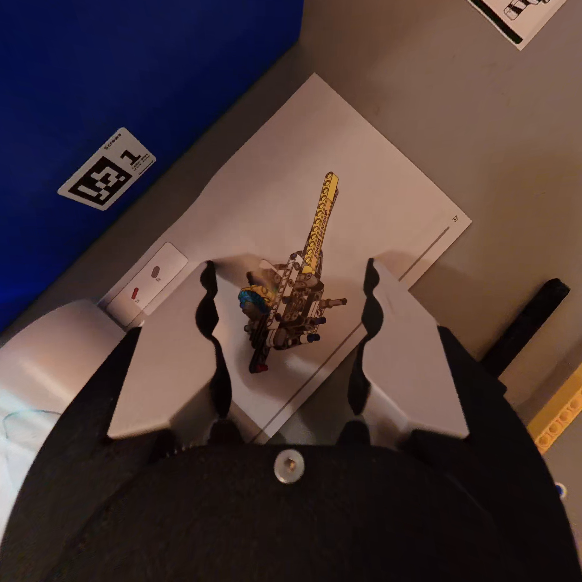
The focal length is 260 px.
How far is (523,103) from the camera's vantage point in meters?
0.150

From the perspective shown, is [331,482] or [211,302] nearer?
[331,482]

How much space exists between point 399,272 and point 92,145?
6.23 inches

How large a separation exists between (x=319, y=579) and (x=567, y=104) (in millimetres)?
248

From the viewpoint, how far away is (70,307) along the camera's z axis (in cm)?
13.0

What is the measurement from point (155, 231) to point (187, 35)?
0.302 feet

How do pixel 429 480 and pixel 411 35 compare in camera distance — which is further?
pixel 411 35

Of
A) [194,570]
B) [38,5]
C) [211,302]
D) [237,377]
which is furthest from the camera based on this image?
[237,377]

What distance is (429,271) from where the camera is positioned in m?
0.152

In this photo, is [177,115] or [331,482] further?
[177,115]

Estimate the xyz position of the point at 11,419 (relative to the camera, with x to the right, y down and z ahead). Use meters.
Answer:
(-0.137, 0.063, 0.127)

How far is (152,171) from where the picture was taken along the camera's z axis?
144 millimetres

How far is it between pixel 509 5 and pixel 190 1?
0.618ft

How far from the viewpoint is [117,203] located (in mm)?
142

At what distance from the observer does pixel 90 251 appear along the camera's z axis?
0.153 m

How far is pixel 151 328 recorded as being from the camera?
0.293 feet

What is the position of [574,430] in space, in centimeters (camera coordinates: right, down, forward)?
(16.8, 8.3, 14.9)

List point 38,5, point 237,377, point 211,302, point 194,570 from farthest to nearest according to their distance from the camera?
point 237,377 > point 211,302 > point 38,5 > point 194,570

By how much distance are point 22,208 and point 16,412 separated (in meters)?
0.097

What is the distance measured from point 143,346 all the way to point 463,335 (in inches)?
6.50

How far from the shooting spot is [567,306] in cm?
14.9

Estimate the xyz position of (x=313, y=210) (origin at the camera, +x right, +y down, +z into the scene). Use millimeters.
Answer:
(14, -48, 150)

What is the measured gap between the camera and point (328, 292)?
0.150m
